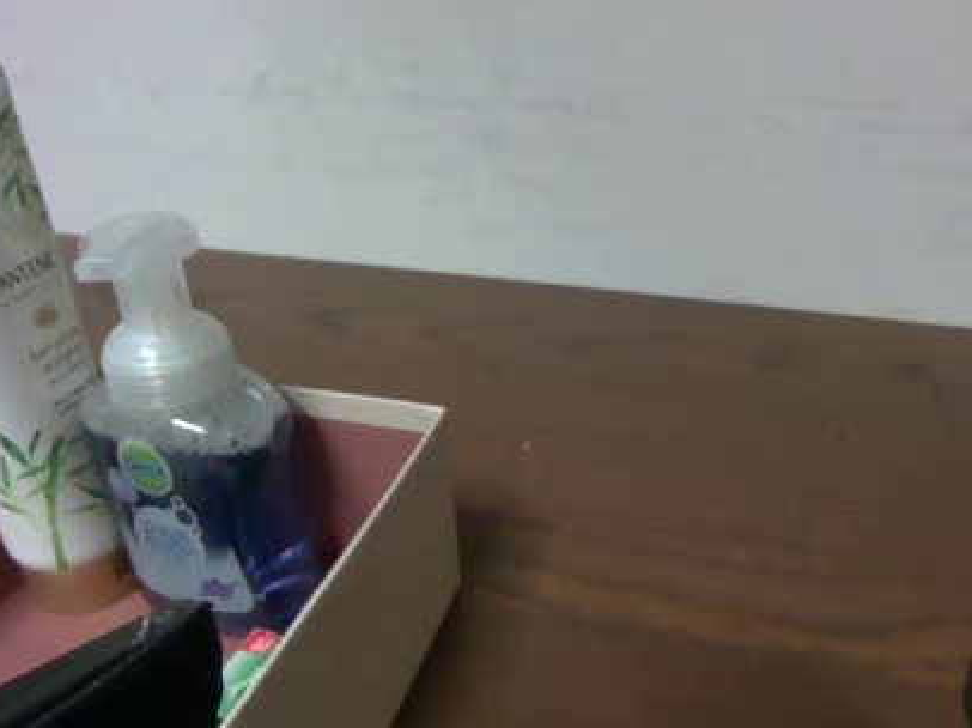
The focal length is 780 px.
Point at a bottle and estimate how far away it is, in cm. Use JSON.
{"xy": [185, 415], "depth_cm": 25.4}
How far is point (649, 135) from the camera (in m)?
0.547
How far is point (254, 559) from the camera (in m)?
0.280
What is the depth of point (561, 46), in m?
0.532
